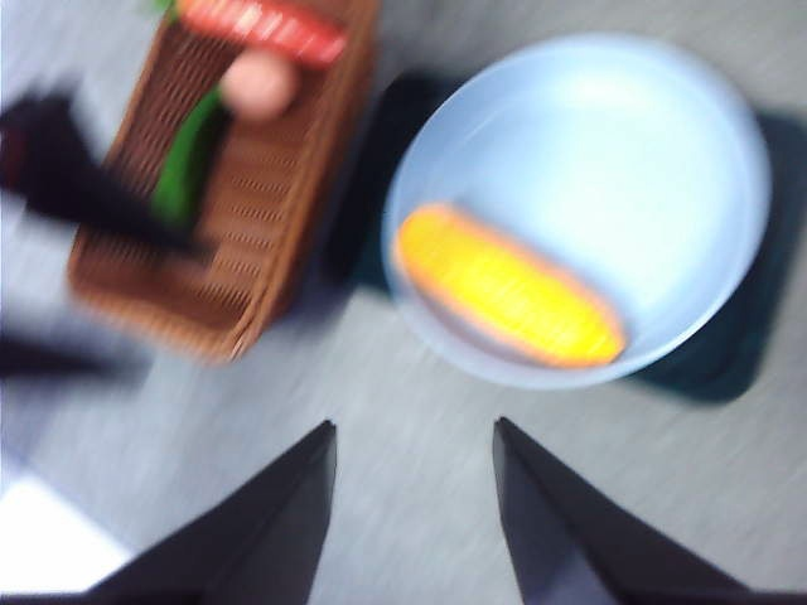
**Wider than 10 centimetres? I mean the corn located at (494, 282).**
No.

**Longest visible extent of the corn located at (494, 282)? Don't use digits.**
Thirteen centimetres.

**i need the depth for the brown wicker basket located at (272, 170)
Don't use digits.**
Forty-two centimetres.

**Find the distance between the corn located at (494, 282) and the camera. Don't use digits.**
Thirty centimetres.

**Using depth, how far is the small pinkish egg located at (261, 82) from the brown wicker basket located at (272, 170)? Don't use digits.**
Six centimetres.

